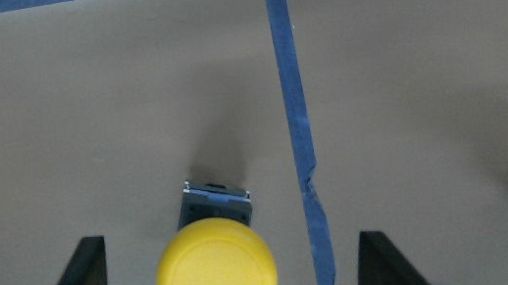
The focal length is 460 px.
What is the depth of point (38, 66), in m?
0.223
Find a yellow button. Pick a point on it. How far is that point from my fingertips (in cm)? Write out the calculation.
Where the fingertips would meet: pixel (229, 249), depth ≈ 16.0 cm
Yellow button: pixel (217, 271), depth ≈ 16.4 cm
Ahead = object depth − fingertip depth = 16.4 − 16.0 = 0.4 cm
Right of the fingertips ≈ -0.4 cm
Down from the fingertips ≈ 0.9 cm
Distance = √(ahead² + right² + down²) = √(0.4² + (-0.4)² + 0.9²) = 1.1 cm
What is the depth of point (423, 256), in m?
0.219
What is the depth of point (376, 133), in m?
0.221
